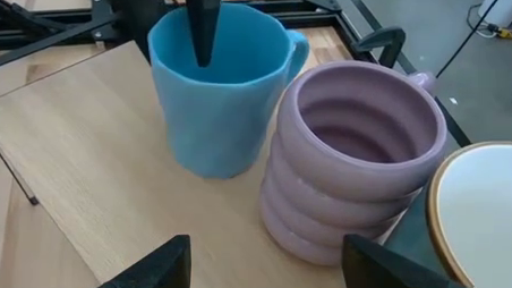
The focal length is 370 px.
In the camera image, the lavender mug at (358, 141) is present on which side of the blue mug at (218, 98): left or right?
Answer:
right
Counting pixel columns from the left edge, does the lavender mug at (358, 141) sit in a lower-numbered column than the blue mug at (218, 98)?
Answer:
no
